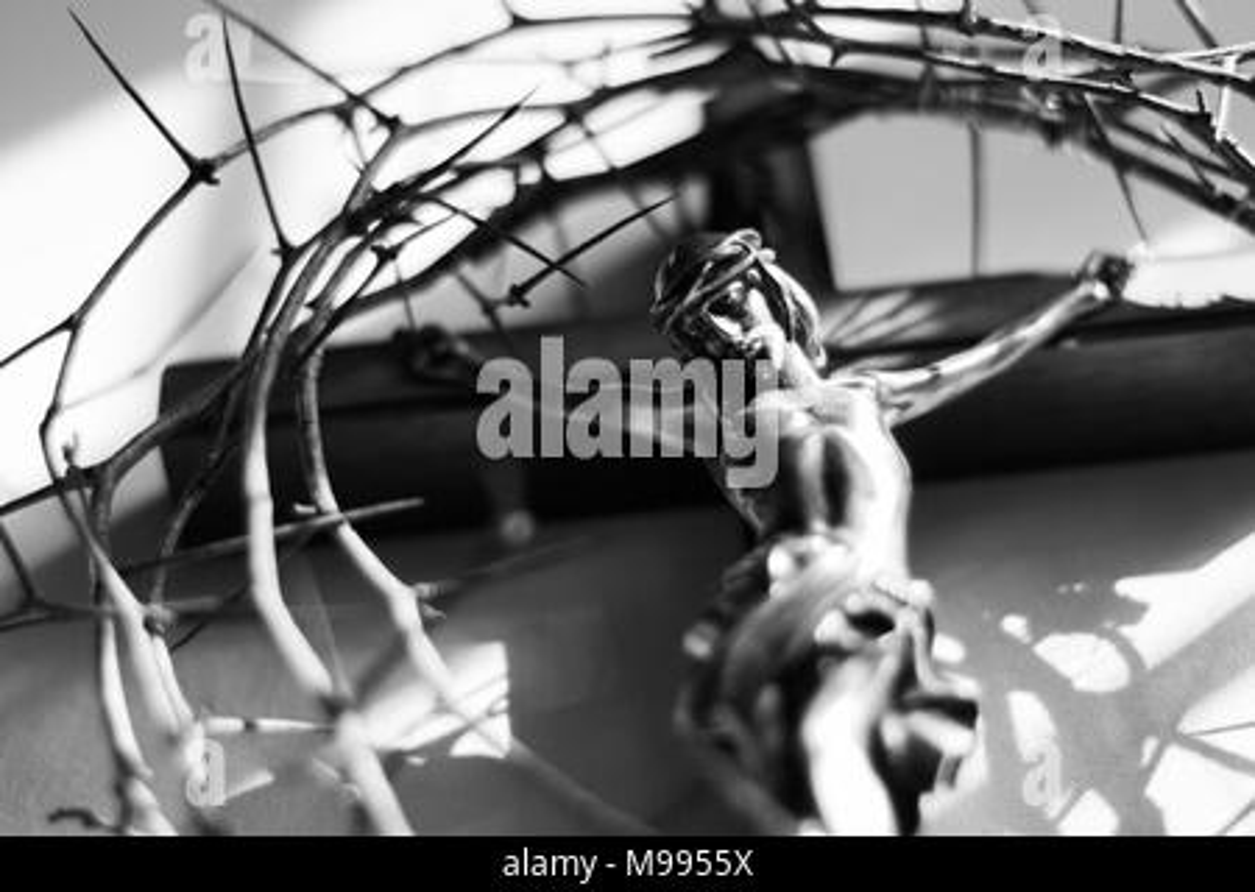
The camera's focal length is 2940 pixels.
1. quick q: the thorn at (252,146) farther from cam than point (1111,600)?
No.
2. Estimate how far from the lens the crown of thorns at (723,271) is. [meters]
0.370 meters.
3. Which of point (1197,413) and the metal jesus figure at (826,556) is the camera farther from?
Point (1197,413).
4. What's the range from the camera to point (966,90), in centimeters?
42.5 centimeters.
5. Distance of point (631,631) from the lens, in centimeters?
41.8 centimeters.
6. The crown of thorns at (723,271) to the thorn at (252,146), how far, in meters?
0.061 meters.
